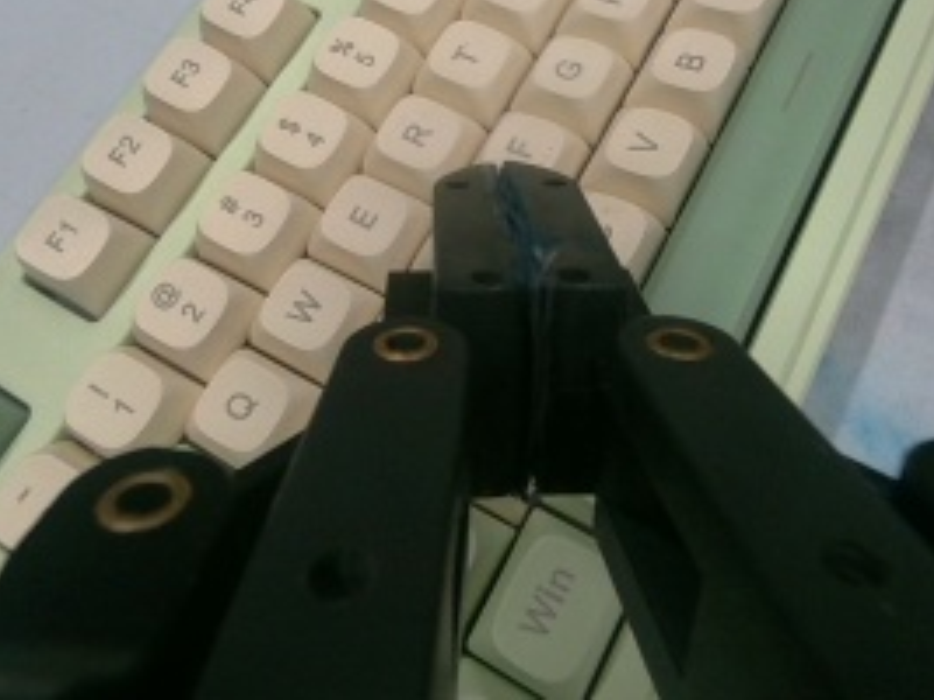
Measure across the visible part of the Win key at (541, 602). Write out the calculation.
Physical size ≈ 1.7 cm
Endpoints: (500, 582), (610, 636)
Size in the image = sqrt((610 - 500)^2 + (636 - 582)^2) = 123 px
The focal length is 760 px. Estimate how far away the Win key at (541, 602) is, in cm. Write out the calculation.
Depth = focal length * physical size / size in the image = 760 * 1.7 / 123 = 10.5 cm
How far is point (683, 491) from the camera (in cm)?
6.3
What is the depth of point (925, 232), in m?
0.145
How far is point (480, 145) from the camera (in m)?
0.140
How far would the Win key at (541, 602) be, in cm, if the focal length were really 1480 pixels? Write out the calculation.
Depth = focal length * physical size / size in the image = 1480 * 1.7 / 123 = 20.5 cm
